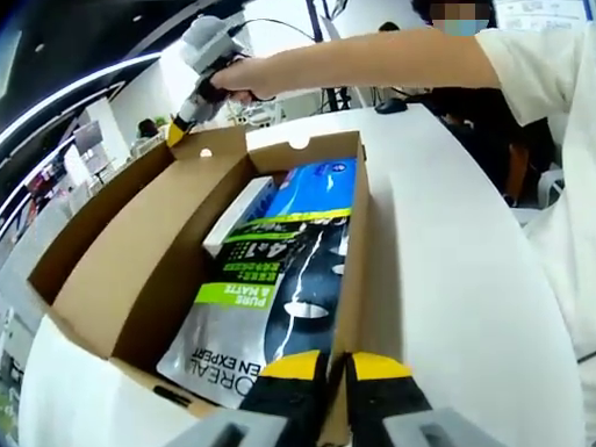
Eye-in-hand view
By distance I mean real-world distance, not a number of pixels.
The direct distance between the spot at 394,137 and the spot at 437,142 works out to four inches.
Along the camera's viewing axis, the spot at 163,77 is one hundred fifty-nine inches out.
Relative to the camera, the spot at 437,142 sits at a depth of sixteen inches.
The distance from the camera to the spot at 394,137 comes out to eighteen inches.
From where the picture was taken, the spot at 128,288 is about six inches away.
